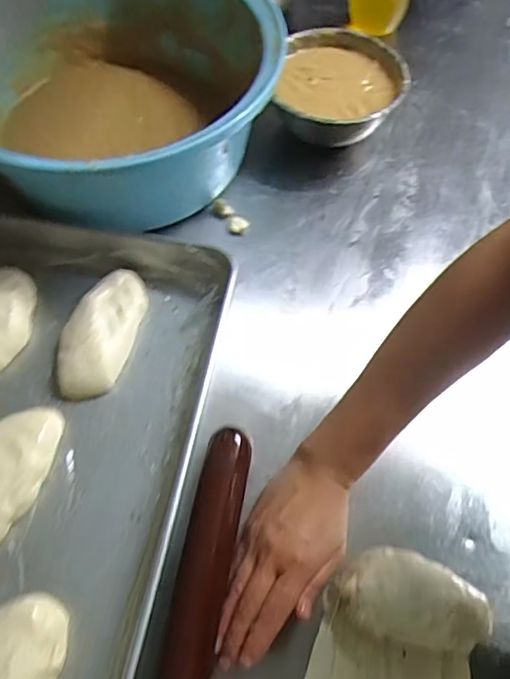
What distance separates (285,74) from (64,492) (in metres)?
0.546

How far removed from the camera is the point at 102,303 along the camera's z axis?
0.515 m

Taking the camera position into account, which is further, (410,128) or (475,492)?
(410,128)

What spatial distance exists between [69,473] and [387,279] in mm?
389

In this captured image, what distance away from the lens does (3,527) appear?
420 millimetres

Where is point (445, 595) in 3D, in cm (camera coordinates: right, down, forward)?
(13.8, 18.6, 36.2)

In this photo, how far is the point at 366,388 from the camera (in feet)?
1.347

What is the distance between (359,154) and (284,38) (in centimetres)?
16.4

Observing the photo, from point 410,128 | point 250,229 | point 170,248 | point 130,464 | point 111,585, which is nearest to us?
point 111,585

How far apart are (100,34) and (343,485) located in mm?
681

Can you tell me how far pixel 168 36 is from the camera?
72.3 centimetres

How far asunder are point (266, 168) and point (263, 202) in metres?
0.075

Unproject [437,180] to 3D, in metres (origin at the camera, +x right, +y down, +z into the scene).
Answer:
(0.220, -0.189, 0.645)

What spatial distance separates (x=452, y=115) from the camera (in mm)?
702

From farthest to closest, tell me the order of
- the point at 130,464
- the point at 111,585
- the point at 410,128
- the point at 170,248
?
the point at 410,128, the point at 170,248, the point at 130,464, the point at 111,585

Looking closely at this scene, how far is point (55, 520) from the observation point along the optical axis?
432 millimetres

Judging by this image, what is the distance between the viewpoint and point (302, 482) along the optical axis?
0.409 metres

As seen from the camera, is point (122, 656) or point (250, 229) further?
point (250, 229)

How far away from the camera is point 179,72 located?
0.704 meters

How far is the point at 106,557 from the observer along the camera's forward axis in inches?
16.67

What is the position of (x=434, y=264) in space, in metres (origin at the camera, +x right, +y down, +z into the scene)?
(0.198, -0.081, 0.582)

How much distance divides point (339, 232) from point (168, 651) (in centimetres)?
45.7

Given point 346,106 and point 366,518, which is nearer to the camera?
point 366,518
